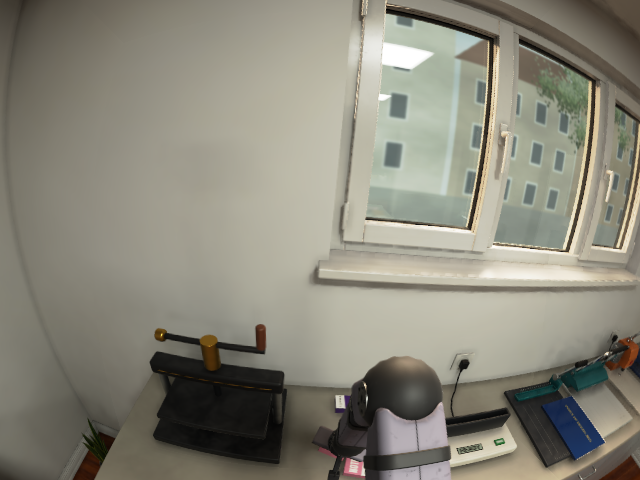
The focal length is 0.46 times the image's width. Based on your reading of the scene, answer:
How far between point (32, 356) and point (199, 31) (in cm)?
157.8

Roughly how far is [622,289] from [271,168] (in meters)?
1.741

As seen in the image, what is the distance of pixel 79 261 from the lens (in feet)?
2.715

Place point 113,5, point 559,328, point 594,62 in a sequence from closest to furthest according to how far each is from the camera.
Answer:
point 113,5, point 594,62, point 559,328

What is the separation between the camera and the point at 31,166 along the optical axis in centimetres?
69.7

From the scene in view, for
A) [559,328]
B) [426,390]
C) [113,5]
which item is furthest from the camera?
[559,328]

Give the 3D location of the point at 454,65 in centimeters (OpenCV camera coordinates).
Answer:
(121.5, -157.6, 211.0)

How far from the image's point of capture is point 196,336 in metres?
0.921

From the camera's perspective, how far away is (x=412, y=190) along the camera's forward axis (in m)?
2.514

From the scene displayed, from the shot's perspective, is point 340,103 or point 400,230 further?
point 400,230

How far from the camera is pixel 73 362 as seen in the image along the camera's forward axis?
3.355 ft

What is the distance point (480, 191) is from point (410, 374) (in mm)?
789

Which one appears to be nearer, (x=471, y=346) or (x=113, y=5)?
(x=113, y=5)

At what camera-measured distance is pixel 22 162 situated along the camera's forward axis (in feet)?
2.258

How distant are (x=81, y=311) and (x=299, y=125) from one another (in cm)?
113.2

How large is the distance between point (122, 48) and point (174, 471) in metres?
1.246

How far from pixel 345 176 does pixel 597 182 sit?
3.541 feet

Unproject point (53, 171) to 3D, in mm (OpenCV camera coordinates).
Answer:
(-951, -245, 711)

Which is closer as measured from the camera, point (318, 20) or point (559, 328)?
point (318, 20)

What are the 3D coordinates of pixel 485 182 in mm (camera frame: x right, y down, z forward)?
(526, -183, 812)

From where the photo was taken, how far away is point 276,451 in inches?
27.03

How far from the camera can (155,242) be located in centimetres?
80.3

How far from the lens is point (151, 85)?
0.644 metres
